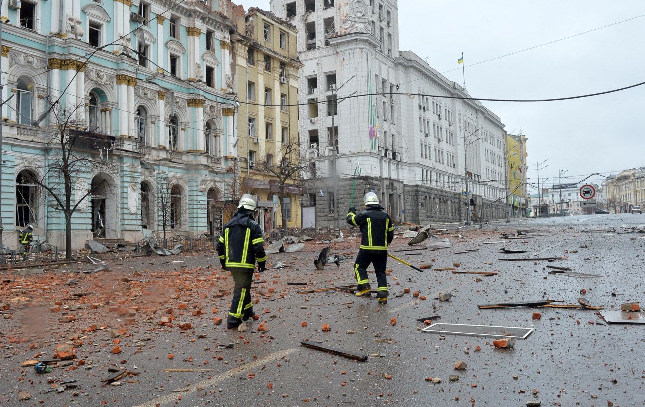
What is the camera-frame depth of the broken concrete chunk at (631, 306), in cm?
738.7
